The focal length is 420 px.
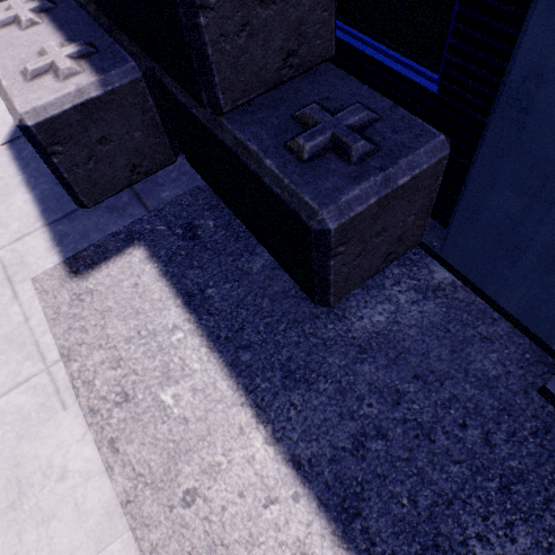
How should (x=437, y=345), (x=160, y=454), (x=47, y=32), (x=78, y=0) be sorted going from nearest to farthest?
(x=160, y=454)
(x=437, y=345)
(x=47, y=32)
(x=78, y=0)

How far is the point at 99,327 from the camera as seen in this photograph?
316 cm

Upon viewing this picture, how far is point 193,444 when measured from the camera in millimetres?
2666

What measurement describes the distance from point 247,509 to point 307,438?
20.1 inches

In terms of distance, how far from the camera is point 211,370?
2.90 m

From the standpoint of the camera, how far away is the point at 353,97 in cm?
252

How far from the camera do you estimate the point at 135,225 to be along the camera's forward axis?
365cm

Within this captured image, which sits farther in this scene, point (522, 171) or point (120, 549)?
point (120, 549)

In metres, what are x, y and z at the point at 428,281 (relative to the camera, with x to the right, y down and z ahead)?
(1.11, 0.02, 3.08)

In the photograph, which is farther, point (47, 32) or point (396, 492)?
point (47, 32)

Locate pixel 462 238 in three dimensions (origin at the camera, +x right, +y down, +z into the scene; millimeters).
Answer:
(1221, -266, 2754)

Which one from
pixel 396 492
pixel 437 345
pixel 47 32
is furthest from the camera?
pixel 47 32

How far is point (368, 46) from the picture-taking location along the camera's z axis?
2835 mm

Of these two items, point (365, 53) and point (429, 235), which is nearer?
point (365, 53)

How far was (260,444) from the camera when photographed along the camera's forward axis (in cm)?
262

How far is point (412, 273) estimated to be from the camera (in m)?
3.12

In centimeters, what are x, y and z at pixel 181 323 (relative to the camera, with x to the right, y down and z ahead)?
(-70, 33, 311)

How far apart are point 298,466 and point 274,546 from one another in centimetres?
41

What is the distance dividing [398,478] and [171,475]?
1.33 meters

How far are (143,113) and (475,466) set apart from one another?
3314mm

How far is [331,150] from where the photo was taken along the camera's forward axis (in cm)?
230

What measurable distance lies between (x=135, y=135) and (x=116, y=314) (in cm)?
143

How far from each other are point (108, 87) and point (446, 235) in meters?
2.63
